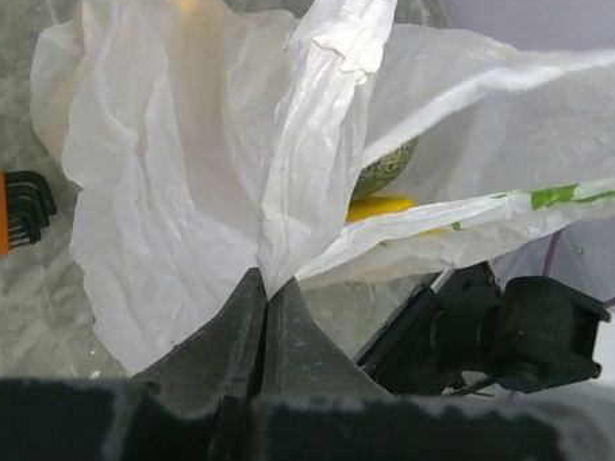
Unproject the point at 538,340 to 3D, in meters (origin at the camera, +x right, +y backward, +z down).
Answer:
(0.174, -0.442, 0.082)

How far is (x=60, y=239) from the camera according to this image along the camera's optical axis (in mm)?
371

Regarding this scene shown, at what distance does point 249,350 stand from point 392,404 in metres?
0.062

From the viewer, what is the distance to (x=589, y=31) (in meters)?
0.607

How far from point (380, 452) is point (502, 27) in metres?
0.711

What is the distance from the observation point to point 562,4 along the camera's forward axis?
0.609 m

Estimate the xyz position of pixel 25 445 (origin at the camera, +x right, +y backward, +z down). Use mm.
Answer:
(-15, -32, 12)

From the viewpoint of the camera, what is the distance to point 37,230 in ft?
1.157

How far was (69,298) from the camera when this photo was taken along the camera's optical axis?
0.371 meters

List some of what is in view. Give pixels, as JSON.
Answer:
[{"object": "film", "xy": [268, 283]}, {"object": "green melon", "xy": [387, 171]}]

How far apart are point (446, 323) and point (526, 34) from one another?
34.5 centimetres

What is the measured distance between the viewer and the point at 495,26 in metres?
0.667

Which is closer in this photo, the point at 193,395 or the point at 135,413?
the point at 135,413

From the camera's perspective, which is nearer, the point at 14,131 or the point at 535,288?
the point at 14,131

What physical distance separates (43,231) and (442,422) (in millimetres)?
374

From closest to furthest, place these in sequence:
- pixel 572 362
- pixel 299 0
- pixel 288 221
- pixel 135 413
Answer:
pixel 135 413, pixel 288 221, pixel 572 362, pixel 299 0

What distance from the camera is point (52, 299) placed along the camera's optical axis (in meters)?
0.364

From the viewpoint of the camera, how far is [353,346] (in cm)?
51.0
